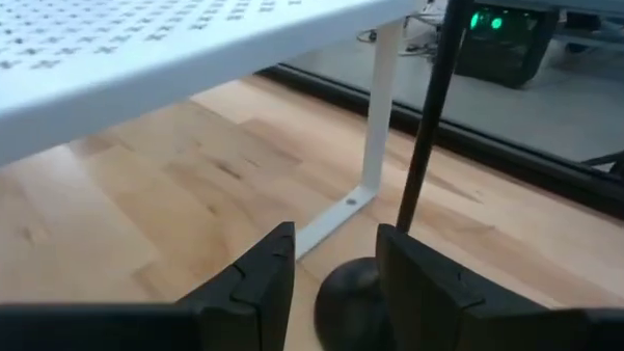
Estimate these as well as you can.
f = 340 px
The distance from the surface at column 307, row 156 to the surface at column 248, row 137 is 65 millimetres.
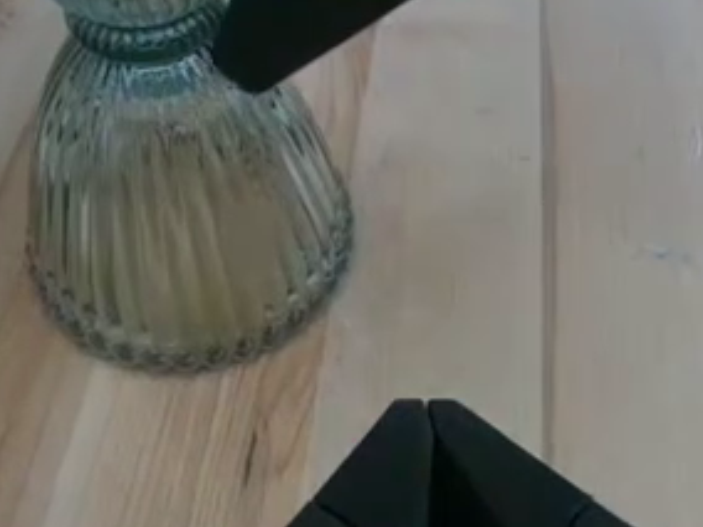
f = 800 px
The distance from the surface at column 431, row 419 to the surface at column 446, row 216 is 97 millimetres.
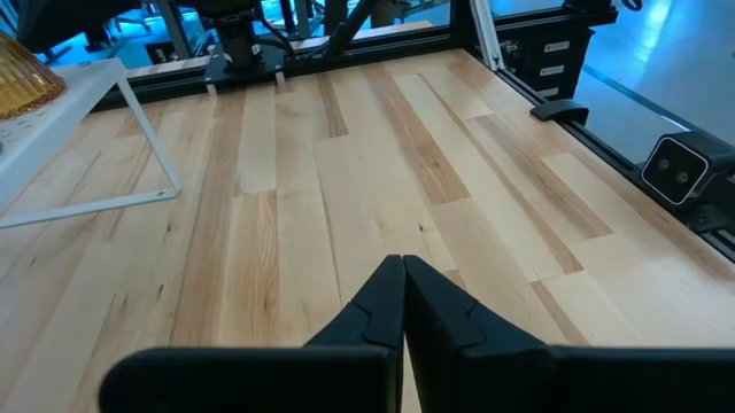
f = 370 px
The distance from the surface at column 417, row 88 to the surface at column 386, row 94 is 48 millimetres.
